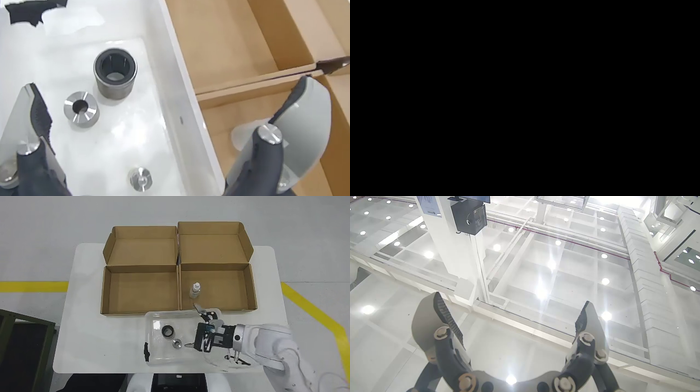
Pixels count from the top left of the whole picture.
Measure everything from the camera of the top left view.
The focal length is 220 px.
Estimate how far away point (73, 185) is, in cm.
26.8
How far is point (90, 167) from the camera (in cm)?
27.9
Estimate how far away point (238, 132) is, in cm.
31.0
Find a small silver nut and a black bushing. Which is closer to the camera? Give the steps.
Small silver nut: pixel (142, 178), depth: about 24.1 cm
Black bushing: pixel (115, 72), depth: about 29.9 cm
Compare the depths: 24.1 < 29.9
Closer to the camera: small silver nut
